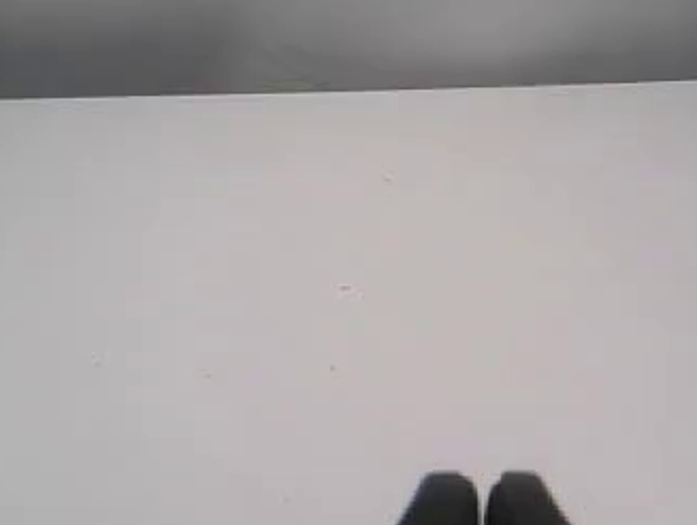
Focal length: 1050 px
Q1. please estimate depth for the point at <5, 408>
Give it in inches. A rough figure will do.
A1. I'd estimate 17in.

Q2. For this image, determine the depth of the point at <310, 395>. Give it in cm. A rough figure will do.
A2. 43cm from the camera.

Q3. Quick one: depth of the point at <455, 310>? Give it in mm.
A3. Roughly 477mm from the viewpoint.

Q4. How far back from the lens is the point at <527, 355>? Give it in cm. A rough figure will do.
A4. Close to 44cm.

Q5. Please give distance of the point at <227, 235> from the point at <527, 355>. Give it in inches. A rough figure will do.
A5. Best guess: 7in.

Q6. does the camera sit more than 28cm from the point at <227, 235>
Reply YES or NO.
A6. YES

